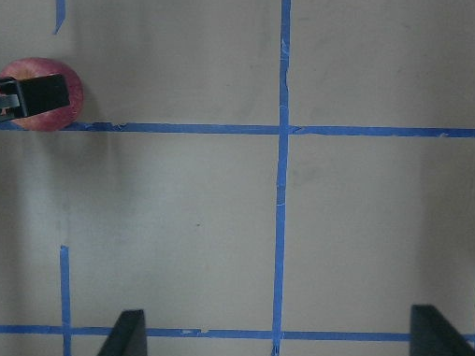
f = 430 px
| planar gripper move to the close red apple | 22.3cm to the left, 11.9cm up |
